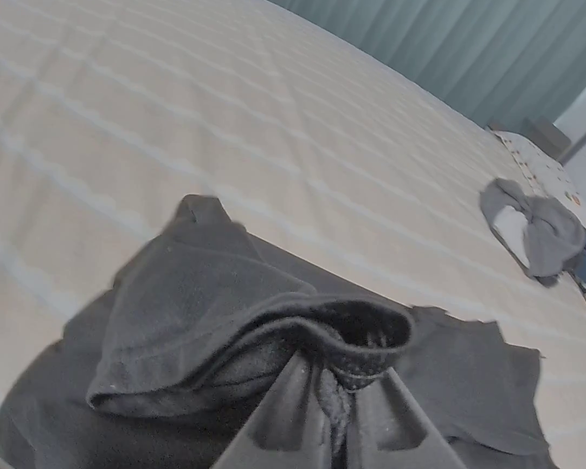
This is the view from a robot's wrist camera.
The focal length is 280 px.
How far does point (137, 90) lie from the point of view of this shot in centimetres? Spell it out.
thirty centimetres
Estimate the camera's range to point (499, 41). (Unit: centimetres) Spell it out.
one hundred one centimetres
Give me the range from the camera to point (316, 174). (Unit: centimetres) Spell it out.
thirty-three centimetres
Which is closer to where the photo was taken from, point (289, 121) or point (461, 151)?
point (289, 121)
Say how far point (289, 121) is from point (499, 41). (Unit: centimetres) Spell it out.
one hundred forty-nine centimetres
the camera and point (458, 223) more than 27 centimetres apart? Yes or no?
yes
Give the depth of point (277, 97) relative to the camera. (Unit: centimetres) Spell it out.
forty-two centimetres
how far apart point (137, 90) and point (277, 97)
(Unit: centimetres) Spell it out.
twenty-one centimetres
